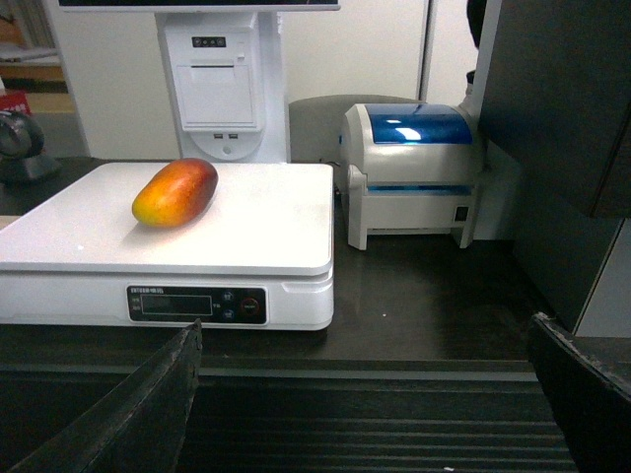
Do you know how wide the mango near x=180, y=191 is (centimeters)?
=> I'd put it at 6cm.
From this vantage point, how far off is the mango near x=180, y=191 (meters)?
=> I'd estimate 0.40m.
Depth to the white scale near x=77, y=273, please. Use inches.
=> 15in from the camera.
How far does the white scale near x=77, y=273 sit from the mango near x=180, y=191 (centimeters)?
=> Best guess: 12cm.
